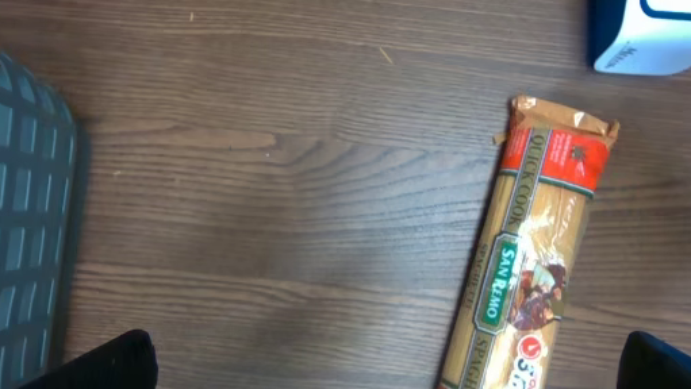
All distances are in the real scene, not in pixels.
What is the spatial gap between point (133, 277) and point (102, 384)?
332 millimetres

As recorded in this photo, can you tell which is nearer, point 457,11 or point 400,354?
point 400,354

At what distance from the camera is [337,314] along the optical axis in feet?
1.228

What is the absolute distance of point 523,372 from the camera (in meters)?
0.325

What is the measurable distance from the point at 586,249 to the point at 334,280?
0.743 feet

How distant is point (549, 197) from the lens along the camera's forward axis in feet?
1.117

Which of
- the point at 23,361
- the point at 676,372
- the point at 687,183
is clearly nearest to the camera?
the point at 676,372

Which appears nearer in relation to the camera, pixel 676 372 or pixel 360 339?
pixel 676 372

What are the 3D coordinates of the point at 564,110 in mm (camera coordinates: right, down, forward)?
(191, -74, 369)

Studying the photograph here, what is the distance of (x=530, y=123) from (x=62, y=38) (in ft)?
1.352

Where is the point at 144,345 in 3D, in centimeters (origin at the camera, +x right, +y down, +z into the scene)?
(-4.1, 3.1, 9.3)

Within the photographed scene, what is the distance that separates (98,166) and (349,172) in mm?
214

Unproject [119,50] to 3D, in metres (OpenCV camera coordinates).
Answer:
(-0.196, -0.126, 0.400)

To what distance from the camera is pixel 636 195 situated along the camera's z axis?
380mm

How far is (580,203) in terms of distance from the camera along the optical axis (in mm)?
340

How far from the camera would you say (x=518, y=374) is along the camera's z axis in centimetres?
32.5

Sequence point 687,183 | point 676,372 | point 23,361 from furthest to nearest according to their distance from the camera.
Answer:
1. point 687,183
2. point 23,361
3. point 676,372

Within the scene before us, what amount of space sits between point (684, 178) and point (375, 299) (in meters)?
0.309

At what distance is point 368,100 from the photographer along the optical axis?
1.288 feet

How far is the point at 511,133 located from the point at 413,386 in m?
0.236

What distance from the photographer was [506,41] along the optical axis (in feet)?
1.301

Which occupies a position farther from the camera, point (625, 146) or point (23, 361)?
point (625, 146)

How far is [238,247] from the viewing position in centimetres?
38.1
